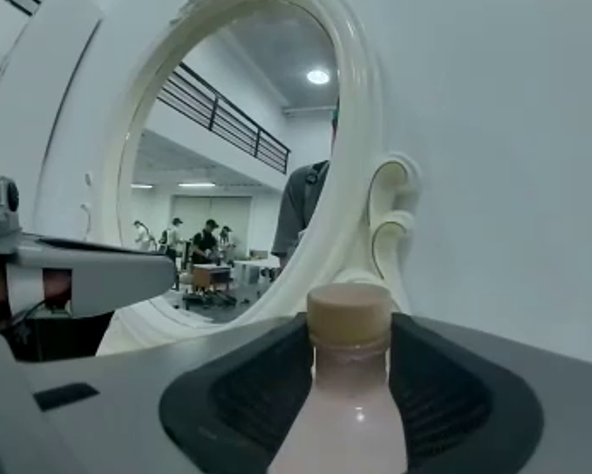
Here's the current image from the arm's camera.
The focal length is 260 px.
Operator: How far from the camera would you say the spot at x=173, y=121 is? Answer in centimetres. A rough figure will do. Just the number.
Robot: 357
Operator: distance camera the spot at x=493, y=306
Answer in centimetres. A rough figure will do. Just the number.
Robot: 22
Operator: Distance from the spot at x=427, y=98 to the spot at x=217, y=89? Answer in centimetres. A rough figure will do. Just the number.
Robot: 434
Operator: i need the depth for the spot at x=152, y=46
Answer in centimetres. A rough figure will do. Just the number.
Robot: 43
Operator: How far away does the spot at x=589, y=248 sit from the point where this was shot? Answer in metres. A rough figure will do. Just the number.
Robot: 0.17
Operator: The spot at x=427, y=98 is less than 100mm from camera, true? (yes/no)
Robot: no
